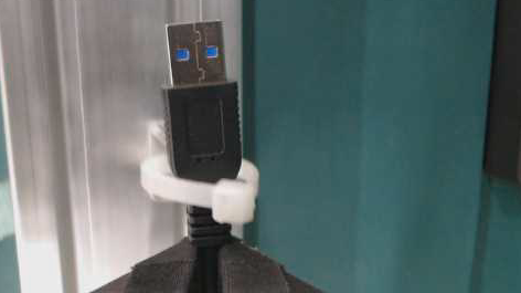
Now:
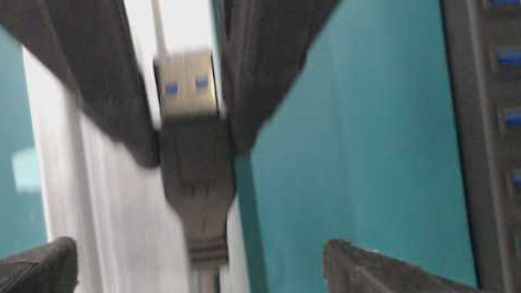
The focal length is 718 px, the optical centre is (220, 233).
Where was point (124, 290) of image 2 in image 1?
[77, 32]
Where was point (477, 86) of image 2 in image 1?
out of view
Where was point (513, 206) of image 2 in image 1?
out of view
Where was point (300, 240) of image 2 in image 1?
out of view
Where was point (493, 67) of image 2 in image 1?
out of view
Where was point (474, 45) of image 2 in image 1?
out of view
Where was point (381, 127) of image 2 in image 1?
out of view
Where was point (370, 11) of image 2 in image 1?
out of view
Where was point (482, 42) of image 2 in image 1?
out of view
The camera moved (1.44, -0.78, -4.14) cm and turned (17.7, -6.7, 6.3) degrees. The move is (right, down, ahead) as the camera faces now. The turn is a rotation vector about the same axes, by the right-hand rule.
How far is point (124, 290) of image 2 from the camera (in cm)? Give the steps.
Match in image 1: (77, 32)
Lens distortion: small
Corrected for the turn = (77, 32) rotated by (-17.7, 6.7, -6.3) degrees = (158, 271)
Parallax in x = 158 - 124 = 34 px
Pixels from centre = 158 - 220 = -62 px
Depth = (focal length * move right - pixels from centre * move ahead) / parallax = (718 * 1.44 - (-62) * (-4.14)) / 34 = (1033.92 - 256.68) / 34 = 777.24 / 34 = 22.9 cm
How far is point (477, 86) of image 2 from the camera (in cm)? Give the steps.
Match in image 1: out of view, so can't triangulate
Depth by eye ~ 24.4 cm
